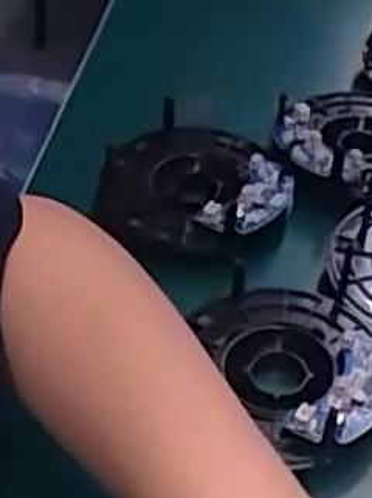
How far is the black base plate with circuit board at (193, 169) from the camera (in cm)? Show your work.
Opposite edges: (107, 148), (276, 239)
True size ≈ 10.4 cm
Size in the image = sqrt((276 - 107)^2 + (239 - 148)^2) = 192 px
Focal length ≈ 960 px
Depth = focal length * true size / size in the image = 960 * 10.4 / 192 = 52.0 cm
